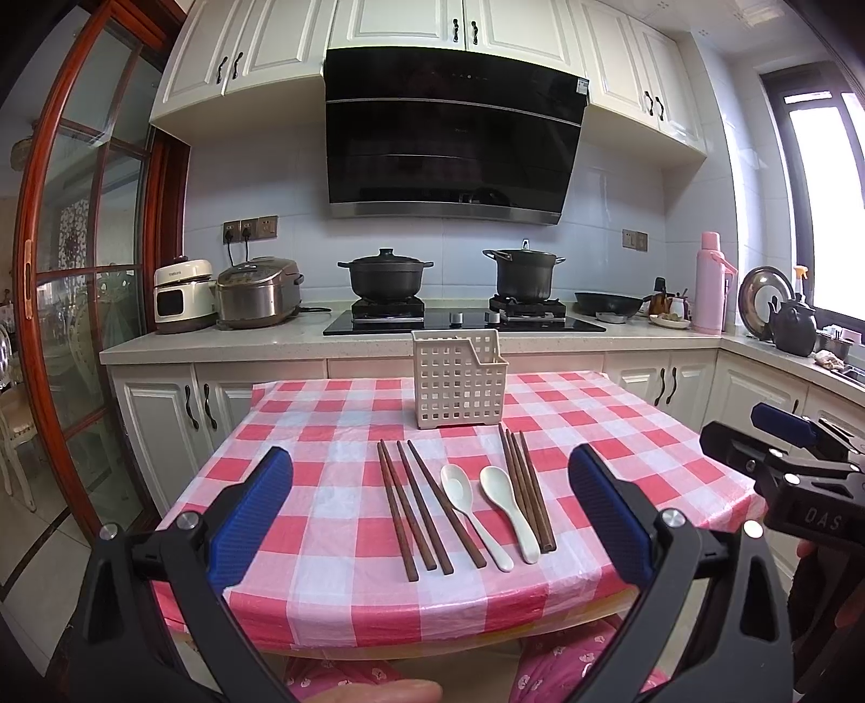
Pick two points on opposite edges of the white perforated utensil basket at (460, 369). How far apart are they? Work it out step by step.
Physical size: about 14.5 cm
Opposite edges: (414, 380), (506, 376)
Size in the image = sqrt((506 - 414)^2 + (380 - 376)^2) = 92 px
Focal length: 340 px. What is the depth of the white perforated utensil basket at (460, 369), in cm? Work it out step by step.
Depth = focal length * physical size / size in the image = 340 * 14.5 / 92 = 53.6 cm
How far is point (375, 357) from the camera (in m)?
0.753
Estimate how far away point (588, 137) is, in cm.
116.3
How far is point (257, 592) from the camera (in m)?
0.207
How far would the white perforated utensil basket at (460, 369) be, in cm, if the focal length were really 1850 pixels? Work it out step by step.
Depth = focal length * physical size / size in the image = 1850 * 14.5 / 92 = 291.6 cm
